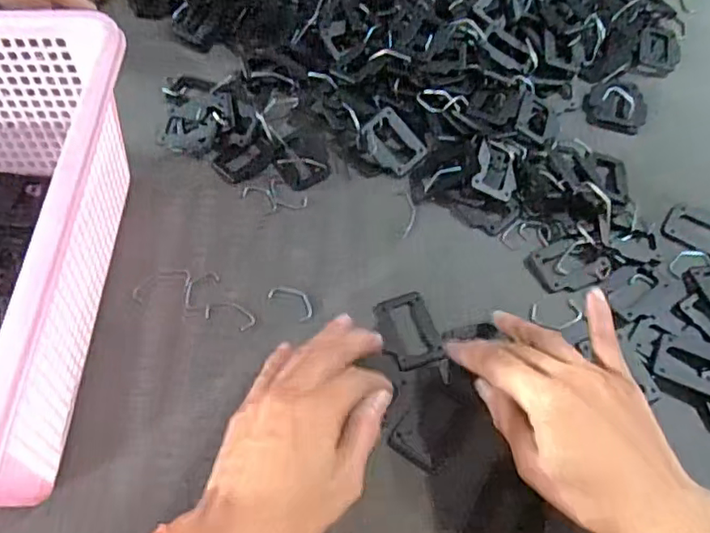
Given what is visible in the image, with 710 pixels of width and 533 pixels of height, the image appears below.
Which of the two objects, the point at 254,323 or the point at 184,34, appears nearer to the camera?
the point at 254,323

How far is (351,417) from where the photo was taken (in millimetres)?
313

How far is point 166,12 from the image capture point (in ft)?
1.838

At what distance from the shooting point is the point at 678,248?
1.402 feet

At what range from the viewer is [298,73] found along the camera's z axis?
51.4 cm

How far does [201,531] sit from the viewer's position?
265 millimetres

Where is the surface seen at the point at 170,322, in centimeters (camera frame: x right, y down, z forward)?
(-12.7, 3.9, 40.1)

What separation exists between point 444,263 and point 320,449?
0.184 meters

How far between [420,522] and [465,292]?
0.508ft

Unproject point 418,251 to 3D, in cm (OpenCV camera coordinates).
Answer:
(4.7, -1.1, 43.0)

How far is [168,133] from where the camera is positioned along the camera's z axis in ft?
1.596

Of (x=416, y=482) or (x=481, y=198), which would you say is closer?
(x=416, y=482)

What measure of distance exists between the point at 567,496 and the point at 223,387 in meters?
0.213

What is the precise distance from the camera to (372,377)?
0.340m

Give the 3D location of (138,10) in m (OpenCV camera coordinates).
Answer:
(-0.210, -0.249, 0.567)

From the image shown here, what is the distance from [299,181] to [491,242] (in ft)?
0.516

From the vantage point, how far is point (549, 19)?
20.66 inches

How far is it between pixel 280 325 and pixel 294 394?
0.108m

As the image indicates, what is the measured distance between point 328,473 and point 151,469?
0.127 m

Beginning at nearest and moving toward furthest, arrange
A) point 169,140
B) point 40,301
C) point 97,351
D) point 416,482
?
point 40,301 < point 416,482 < point 97,351 < point 169,140

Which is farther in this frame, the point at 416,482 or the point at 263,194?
the point at 263,194

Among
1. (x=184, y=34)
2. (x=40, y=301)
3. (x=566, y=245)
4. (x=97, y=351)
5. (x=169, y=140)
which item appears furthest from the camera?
(x=184, y=34)

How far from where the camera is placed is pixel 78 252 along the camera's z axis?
35.6 centimetres
